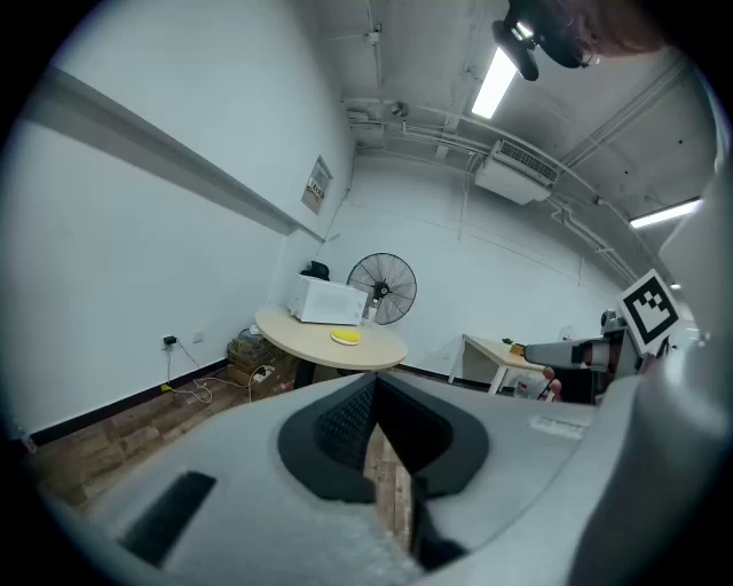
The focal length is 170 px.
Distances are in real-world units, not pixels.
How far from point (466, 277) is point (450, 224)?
0.783 metres

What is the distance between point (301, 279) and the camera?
1.031 m

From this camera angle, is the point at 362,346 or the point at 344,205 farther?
the point at 344,205

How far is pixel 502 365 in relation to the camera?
1299 millimetres

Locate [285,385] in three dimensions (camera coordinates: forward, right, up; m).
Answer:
(1.456, -0.821, -0.924)

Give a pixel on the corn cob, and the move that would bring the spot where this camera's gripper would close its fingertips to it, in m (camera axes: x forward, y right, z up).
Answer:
[347,337], offset (0.805, -0.132, -0.202)

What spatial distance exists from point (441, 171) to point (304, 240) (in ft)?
7.446

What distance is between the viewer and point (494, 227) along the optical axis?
2.190m

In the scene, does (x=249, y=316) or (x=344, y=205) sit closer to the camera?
(x=249, y=316)

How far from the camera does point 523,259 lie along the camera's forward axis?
2142 millimetres

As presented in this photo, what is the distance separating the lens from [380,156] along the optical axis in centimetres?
232.0

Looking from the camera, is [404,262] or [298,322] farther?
[404,262]

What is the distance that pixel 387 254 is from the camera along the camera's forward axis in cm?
181.2

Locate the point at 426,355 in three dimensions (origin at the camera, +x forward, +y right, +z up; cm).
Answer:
(230.6, 79.4, -93.0)

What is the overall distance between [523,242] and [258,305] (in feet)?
12.131

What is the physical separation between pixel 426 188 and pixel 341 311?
225.1cm

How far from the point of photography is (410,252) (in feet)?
7.567

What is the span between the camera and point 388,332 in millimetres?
1332
